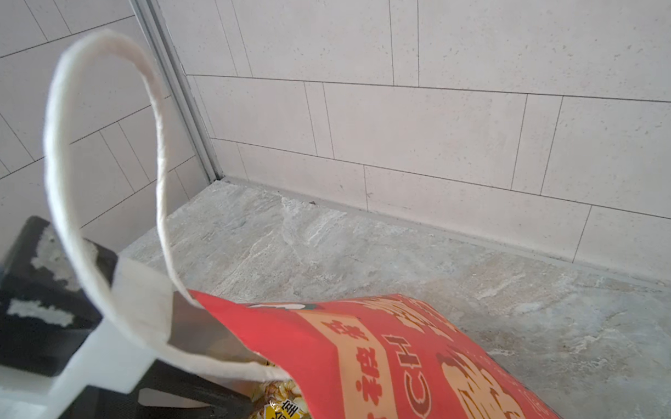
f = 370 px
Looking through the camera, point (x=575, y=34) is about 15.7in away.
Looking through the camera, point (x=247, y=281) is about 22.6in away.
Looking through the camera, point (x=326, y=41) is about 22.3in away.
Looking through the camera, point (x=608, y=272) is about 18.1in away.
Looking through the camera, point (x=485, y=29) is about 17.4in away.
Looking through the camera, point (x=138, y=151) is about 30.5in away.
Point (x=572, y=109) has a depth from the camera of 16.9in.
